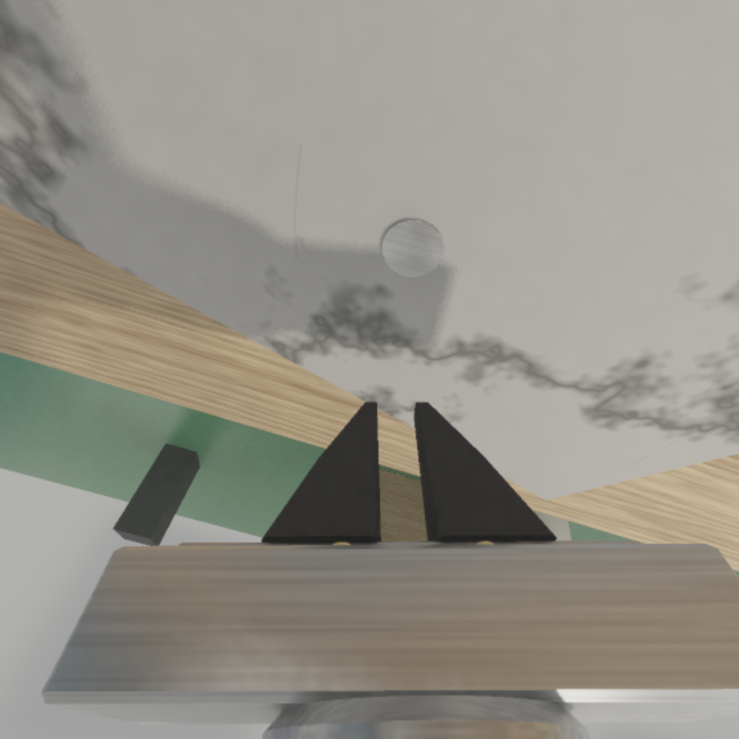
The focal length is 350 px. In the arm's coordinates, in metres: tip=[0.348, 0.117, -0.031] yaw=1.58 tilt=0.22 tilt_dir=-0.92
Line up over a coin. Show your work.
Coin: pixel (413, 247)
Spot straight below the gripper: (409, 321)
Gap right in the image ≈ -0.002 m
Gap up in the image ≈ 0.040 m
Image right, in the arm's axes = (cos(yaw), sin(yaw)) = (cos(1.58), sin(1.58)) = (-0.009, 1.000)
Image up, in the arm's axes = (-sin(yaw), cos(yaw)) = (-1.000, -0.009)
Move = gap right × image right + gap up × image up = -0.002 × (-0.009, 1.000) + 0.040 × (-1.000, -0.009) = (-0.040, -0.002) m
Target = tip + move = (0.348, 0.117) + (-0.040, -0.002) = (0.308, 0.115) m
Distance to move = √((-0.040)² + (-0.002)²) = 0.040 m
Lined up already (within 0.02 m)? 0.040 ≥ 0.02, so no
